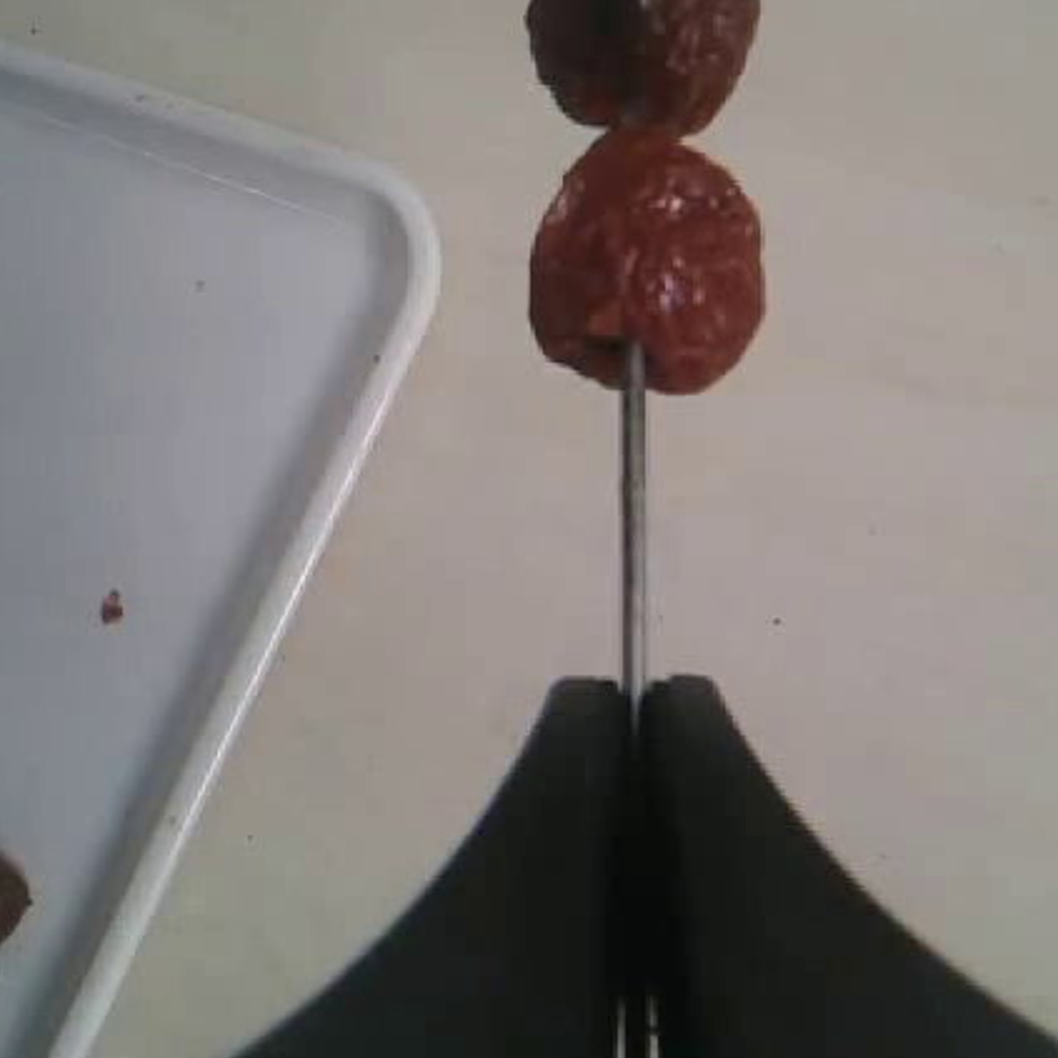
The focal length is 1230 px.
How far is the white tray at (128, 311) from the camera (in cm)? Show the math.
Actual size ≈ 19.8 cm
Edges: (131, 83), (131, 956)
Size in the image = 956 − 83 = 873 px
Depth = focal length × actual size ÷ size in the image = 1230 × 19.8 ÷ 873 = 27.9 cm
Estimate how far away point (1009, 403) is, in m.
0.238
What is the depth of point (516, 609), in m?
0.251
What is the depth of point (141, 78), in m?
0.313
